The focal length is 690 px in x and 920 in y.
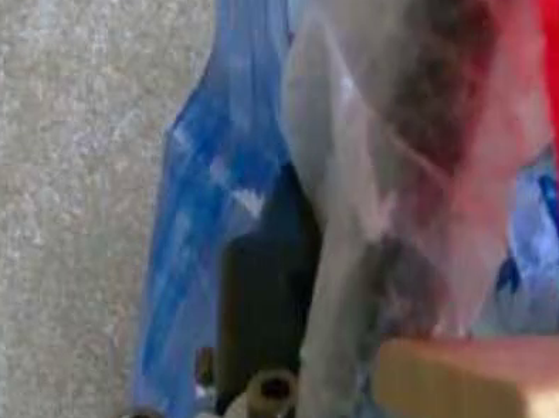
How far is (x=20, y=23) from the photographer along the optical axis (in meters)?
0.427

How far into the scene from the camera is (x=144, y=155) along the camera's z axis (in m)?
0.423

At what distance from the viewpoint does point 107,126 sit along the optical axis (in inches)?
16.65

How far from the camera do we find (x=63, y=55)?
1.401 ft

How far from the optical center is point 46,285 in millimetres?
404

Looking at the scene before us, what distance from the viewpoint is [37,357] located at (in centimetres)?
39.7

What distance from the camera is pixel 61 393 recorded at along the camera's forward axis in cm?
39.5

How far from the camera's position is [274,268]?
0.406 ft
